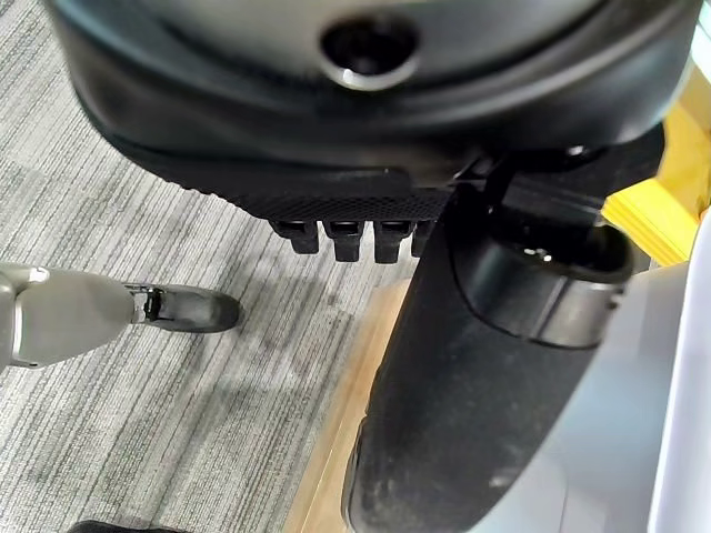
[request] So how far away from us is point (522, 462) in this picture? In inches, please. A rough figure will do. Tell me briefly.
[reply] Point (522, 462) appears at a camera distance of 3 inches.
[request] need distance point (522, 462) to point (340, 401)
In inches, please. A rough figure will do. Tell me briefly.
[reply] The vector from point (522, 462) to point (340, 401) has a length of 20 inches.
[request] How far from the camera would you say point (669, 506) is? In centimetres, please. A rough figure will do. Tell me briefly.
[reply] Measured from the camera, point (669, 506) is 15 centimetres away.
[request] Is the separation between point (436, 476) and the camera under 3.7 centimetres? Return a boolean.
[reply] false
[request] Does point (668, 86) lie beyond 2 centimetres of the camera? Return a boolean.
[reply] true
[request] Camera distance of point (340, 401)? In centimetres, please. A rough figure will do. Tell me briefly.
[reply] From where the picture was taken, point (340, 401) is about 56 centimetres away.
